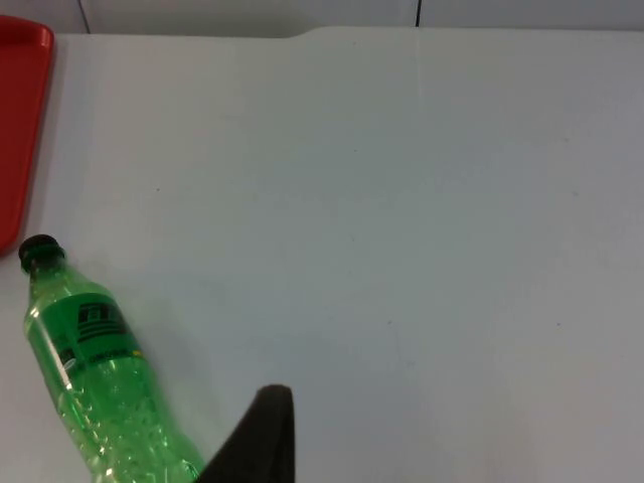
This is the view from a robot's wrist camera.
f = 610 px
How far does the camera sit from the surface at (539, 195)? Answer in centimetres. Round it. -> 55 centimetres
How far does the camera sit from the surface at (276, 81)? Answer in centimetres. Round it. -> 67 centimetres
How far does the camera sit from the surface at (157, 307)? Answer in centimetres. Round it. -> 47 centimetres
